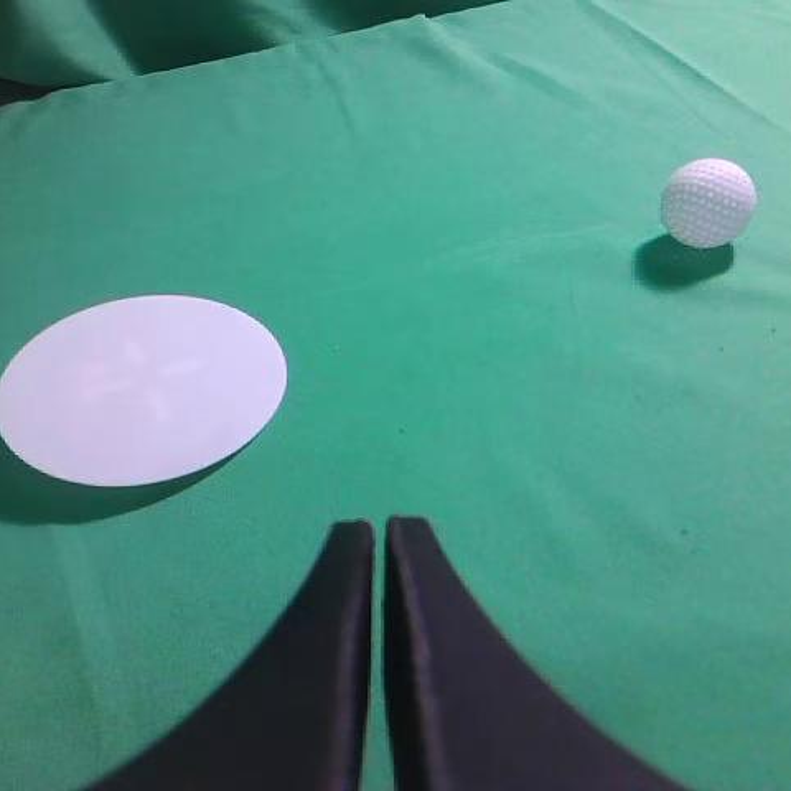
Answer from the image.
With the plate at x=140, y=391 as the fixed target, is the ball moved down or up in the image?
down
Which side of the ball is the plate at x=140, y=391 on in the image, left or right?
left
